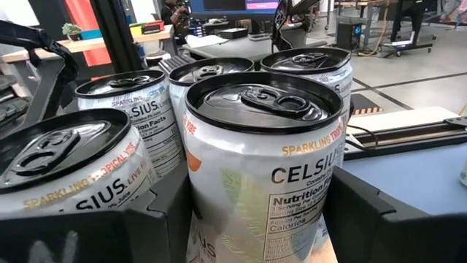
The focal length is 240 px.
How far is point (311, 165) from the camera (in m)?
0.071
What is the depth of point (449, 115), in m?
0.610
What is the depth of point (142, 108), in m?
0.132
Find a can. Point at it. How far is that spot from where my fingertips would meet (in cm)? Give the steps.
Where the fingertips would meet: pixel (259, 172), depth ~ 10.9 cm
Can: pixel (265, 124), depth ~ 7.2 cm
Forward = object depth - fingertip depth = 7.2 - 10.9 = -3.7 cm
Right of the fingertips ~ -0.2 cm
Down from the fingertips ~ -2.1 cm
Distance = sqrt(forward**2 + right**2 + down**2) = sqrt((-3.7)**2 + (-0.2)**2 + (-2.1)**2) = 4.3 cm
